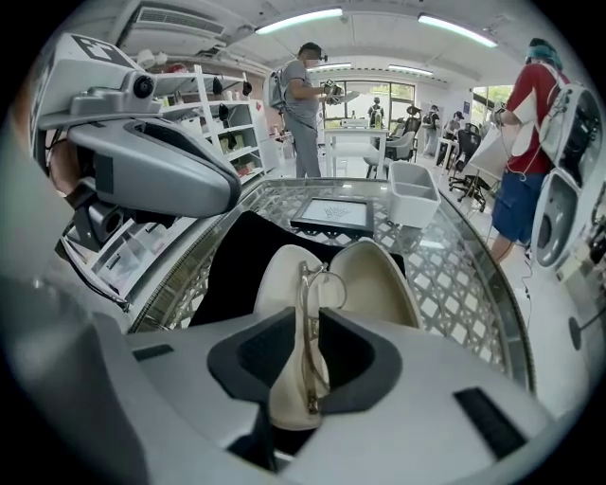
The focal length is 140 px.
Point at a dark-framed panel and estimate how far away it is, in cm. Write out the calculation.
Pixel: (332, 215)
Edge pixels: (294, 216), (373, 219)
Apparent size = sqrt((373 - 294)^2 + (219 - 216)^2) = 79 px
True size: about 15.3 cm
Distance from the camera = focal length * true size / apparent size = 140 * 15.3 / 79 = 27.1 cm
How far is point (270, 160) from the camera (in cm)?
290.2
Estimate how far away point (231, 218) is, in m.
0.352
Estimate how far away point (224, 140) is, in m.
1.750
